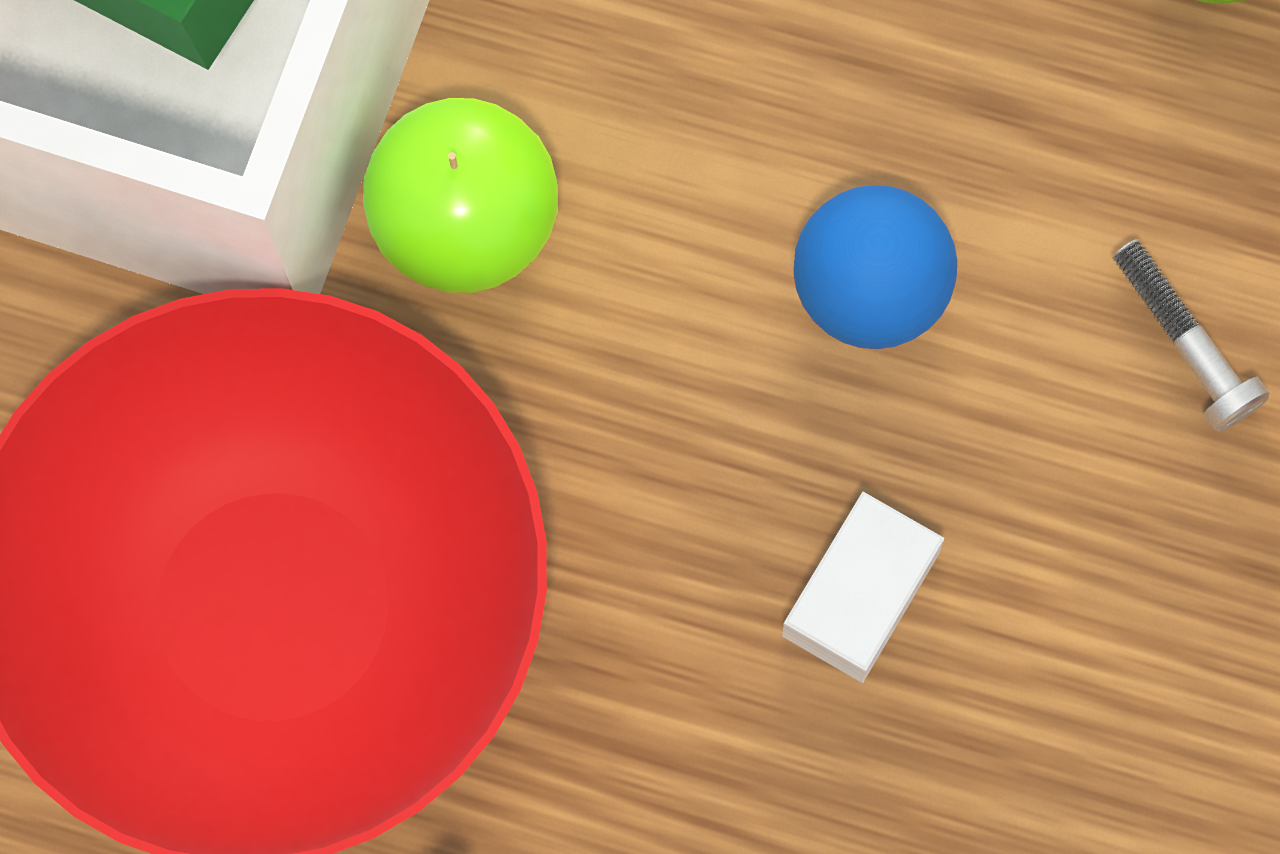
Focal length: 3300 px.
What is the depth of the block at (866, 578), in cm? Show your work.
Physical size ≈ 5.7 cm
Edge pixels: (820, 658), (904, 515)
Apparent size = √((904 − 820)² + (658 − 515)²) = 166 px
Distance from the camera = focal length × physical size ÷ apparent size = 3300 × 5.7 ÷ 166 = 113.3 cm
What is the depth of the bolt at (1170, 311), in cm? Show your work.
Physical size ≈ 7.4 cm
Edge pixels: (1124, 246), (1245, 416)
Apparent size = √((1245 − 1124)² + (416 − 246)²) = 209 px
Distance from the camera = focal length × physical size ÷ apparent size = 3300 × 7.4 ÷ 209 = 116.8 cm
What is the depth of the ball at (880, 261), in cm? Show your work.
Physical size ≈ 5.6 cm
Edge pixels: (818, 324), (933, 209)
Apparent size = √((933 − 818)² + (324 − 209)²) = 163 px
Distance from the camera = focal length × physical size ÷ apparent size = 3300 × 5.6 ÷ 163 = 113.4 cm
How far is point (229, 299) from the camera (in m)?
1.114
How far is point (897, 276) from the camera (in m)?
1.117
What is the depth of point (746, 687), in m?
1.137
